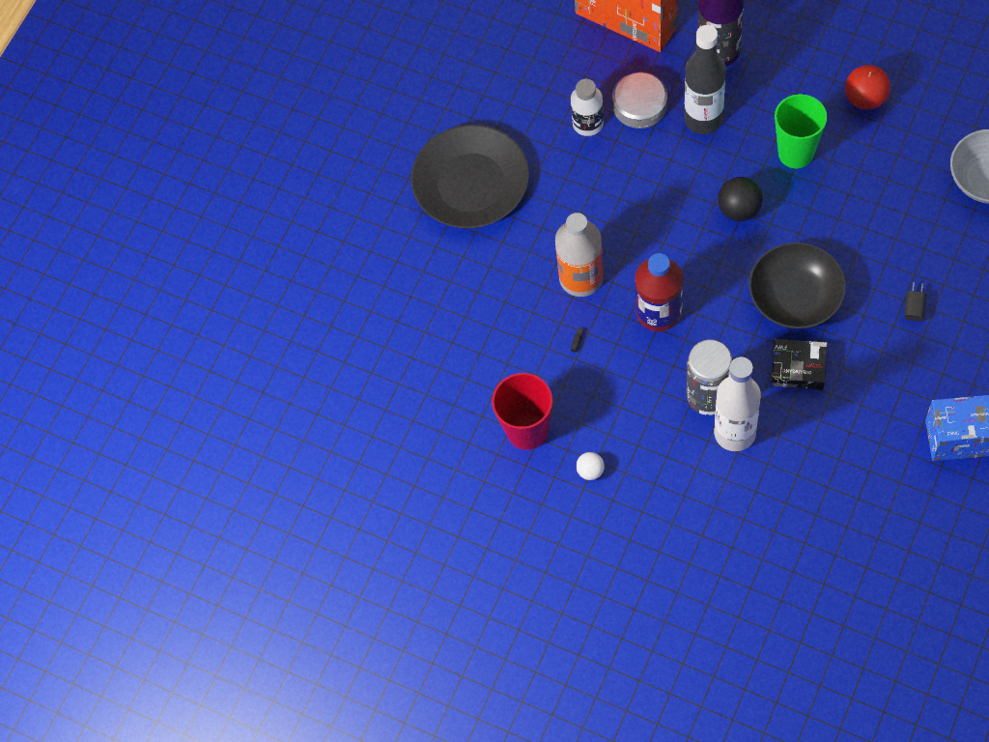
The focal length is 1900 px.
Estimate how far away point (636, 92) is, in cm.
293.2
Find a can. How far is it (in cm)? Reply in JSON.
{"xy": [639, 99], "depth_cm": 292.6}
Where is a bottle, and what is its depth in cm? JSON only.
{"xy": [586, 108], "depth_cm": 288.0}
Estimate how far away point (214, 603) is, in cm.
269.1
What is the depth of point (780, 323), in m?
2.767
